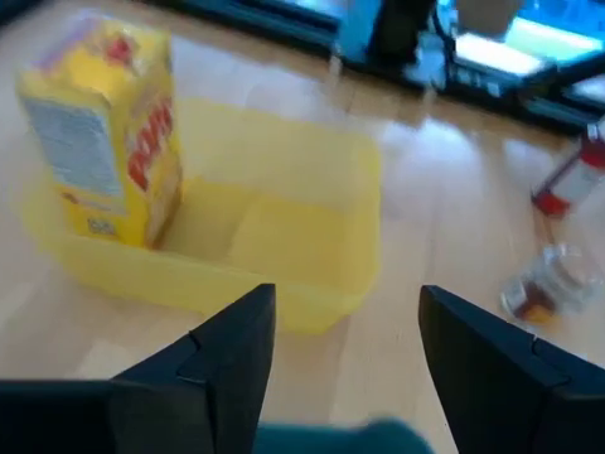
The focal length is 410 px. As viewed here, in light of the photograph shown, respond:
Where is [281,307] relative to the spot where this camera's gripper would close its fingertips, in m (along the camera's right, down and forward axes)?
(-0.023, 0.024, 0.114)

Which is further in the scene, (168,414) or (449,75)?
(449,75)

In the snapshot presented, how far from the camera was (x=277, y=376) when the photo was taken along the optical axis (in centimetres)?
23.7

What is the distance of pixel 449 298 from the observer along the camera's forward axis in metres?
0.096

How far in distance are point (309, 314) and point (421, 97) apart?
12.49 inches

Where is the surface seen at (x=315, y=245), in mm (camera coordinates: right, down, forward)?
(10, 13, 299)

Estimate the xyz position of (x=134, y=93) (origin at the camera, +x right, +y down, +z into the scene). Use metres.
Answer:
(-0.078, -0.062, 0.191)

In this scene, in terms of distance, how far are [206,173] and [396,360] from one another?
19.1 cm

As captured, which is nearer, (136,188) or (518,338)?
(518,338)

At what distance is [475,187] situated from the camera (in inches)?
14.57

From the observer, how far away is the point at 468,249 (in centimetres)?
32.3

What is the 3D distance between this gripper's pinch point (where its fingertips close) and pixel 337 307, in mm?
103

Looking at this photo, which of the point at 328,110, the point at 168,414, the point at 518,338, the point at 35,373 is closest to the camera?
the point at 168,414

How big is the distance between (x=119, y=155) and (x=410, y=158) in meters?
0.267

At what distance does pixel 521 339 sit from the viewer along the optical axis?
0.238 feet

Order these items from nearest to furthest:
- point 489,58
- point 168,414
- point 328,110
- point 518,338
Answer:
point 168,414
point 518,338
point 328,110
point 489,58

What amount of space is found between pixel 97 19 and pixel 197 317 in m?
0.169

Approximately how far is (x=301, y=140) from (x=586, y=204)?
11.50 inches

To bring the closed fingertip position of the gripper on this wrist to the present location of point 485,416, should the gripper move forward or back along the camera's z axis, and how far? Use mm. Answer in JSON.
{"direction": "back", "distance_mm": 37}

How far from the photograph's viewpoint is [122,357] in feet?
0.751

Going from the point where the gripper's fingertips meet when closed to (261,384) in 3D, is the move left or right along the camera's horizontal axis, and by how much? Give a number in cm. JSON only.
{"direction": "left", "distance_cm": 2.1}

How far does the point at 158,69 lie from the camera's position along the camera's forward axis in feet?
0.684

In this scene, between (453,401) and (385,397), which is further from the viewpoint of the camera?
(385,397)

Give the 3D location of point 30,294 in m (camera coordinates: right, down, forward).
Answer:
(-0.161, 0.040, 0.242)

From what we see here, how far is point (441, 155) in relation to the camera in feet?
1.281

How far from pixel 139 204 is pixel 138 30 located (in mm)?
88

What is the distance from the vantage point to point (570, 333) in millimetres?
289
